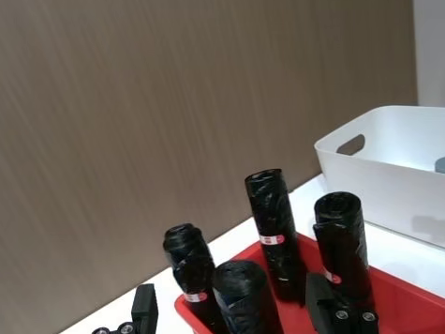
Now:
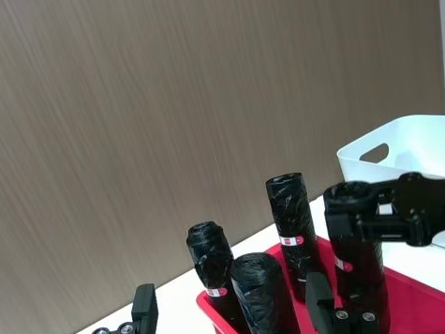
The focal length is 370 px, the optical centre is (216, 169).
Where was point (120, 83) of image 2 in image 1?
[87, 74]
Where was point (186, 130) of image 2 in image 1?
[160, 125]
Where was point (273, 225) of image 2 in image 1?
[250, 220]
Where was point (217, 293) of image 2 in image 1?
[197, 298]
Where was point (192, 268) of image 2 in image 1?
[168, 267]
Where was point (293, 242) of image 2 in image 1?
[274, 241]
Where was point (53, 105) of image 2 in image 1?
[13, 99]
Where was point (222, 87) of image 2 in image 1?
[197, 79]
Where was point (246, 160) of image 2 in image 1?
[223, 155]
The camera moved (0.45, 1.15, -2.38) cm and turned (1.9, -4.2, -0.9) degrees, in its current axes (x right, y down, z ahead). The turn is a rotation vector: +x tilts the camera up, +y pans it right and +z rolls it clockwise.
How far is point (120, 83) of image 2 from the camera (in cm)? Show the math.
Match in image 1: (87, 74)
Lens distortion: small
Corrected for the turn = (87, 74) rotated by (-1.9, 4.2, 0.9) degrees = (119, 87)
Shift in y = 87 - 83 = 4 px, too small to triangulate
Depth by eye ≈ 52.3 cm
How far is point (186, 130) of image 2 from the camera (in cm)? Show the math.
Match in image 1: (160, 125)
Lens distortion: small
Corrected for the turn = (160, 125) rotated by (-1.9, 4.2, 0.9) degrees = (188, 137)
Shift in y = 137 - 130 = 7 px, too small to triangulate
Depth by eye ≈ 58.1 cm
